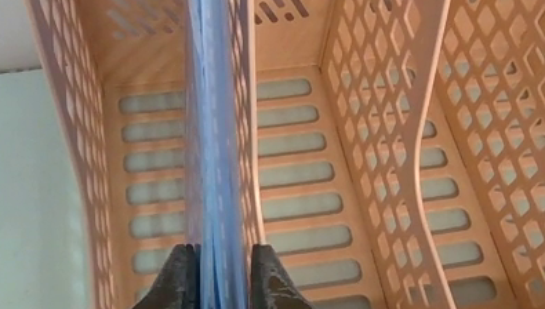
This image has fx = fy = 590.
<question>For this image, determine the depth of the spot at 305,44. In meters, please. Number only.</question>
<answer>0.419</answer>
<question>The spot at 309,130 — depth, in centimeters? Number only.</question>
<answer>41.6</answer>
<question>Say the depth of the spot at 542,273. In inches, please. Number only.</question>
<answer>13.3</answer>
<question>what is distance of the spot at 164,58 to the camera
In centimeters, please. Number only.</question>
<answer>40.2</answer>
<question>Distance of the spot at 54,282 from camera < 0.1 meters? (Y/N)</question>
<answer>N.</answer>
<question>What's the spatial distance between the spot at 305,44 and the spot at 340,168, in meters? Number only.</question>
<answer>0.090</answer>
